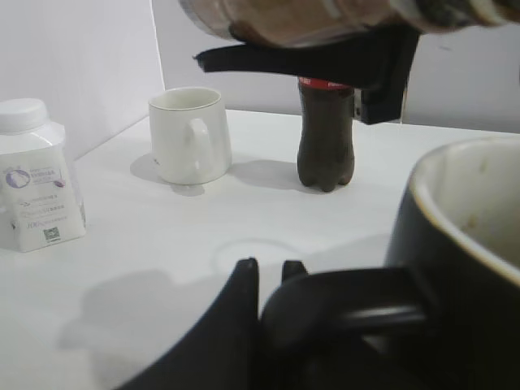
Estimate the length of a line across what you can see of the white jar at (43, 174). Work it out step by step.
Real span ≈ 12.5 cm
Endpoints: (43, 102), (43, 247)
Apparent span = 247 − 102 = 145 px
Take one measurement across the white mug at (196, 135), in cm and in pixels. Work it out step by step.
Real span ≈ 8.5 cm
Endpoints: (151, 140), (228, 132)
Apparent span = √((228 − 151)² + (140 − 132)²) = 77 px
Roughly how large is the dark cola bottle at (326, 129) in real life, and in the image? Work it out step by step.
Real span ≈ 10.9 cm
Endpoints: (325, 192), (327, 88)
Apparent span = √((327 − 325)² + (192 − 88)²) = 104 px
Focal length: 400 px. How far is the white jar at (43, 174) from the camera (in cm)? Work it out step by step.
Depth = focal length × real span / apparent span = 400 × 12.5 / 145 = 34.5 cm
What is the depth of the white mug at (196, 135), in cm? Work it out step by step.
Depth = focal length × real span / apparent span = 400 × 8.5 / 77 = 44.2 cm
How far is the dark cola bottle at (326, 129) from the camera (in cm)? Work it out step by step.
Depth = focal length × real span / apparent span = 400 × 10.9 / 104 = 41.9 cm
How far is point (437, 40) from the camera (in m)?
0.544
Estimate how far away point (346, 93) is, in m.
0.377
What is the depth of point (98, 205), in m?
0.416
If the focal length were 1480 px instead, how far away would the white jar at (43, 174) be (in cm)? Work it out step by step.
Depth = focal length × real span / apparent span = 1480 × 12.5 / 145 = 127.6 cm
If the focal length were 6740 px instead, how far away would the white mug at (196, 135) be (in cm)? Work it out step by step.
Depth = focal length × real span / apparent span = 6740 × 8.5 / 77 = 744.0 cm
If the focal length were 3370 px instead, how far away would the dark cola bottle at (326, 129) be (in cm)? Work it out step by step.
Depth = focal length × real span / apparent span = 3370 × 10.9 / 104 = 353.2 cm
